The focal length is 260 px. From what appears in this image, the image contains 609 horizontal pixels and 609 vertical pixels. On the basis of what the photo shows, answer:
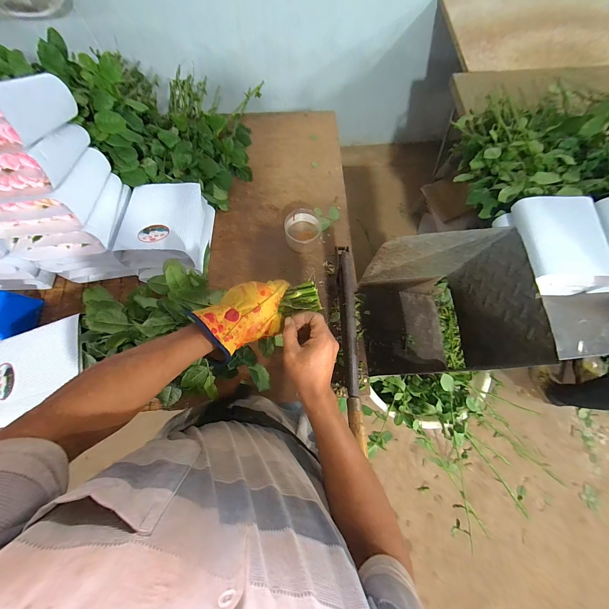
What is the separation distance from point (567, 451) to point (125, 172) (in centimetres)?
204.9

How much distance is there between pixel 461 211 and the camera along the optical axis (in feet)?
3.818

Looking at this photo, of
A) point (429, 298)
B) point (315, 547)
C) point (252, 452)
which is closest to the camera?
point (315, 547)

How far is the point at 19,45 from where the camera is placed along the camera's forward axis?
95.2cm

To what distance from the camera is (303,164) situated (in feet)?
2.616

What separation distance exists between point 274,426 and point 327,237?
0.515m

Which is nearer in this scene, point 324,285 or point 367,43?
point 324,285

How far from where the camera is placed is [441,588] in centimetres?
109.6

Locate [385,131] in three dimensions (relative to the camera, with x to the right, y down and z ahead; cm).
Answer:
(44.0, -93.9, 141.6)

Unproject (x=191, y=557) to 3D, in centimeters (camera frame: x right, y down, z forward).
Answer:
(-7.7, 17.2, 17.8)

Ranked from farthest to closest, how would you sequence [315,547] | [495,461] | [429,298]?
1. [495,461]
2. [429,298]
3. [315,547]

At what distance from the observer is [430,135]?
1.377 m

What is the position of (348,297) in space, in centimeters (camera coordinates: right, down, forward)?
(9.0, -1.5, 53.6)

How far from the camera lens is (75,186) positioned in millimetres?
505

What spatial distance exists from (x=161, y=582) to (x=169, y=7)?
145.6cm

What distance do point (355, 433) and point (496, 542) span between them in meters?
1.317

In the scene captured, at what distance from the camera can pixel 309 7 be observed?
0.989 metres

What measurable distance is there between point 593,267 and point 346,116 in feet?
4.169

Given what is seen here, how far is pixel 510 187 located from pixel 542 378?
109.9 cm

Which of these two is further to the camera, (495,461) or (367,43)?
(495,461)

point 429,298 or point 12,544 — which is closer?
point 12,544

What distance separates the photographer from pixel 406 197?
1514 mm

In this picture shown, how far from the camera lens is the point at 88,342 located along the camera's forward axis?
48.9 centimetres
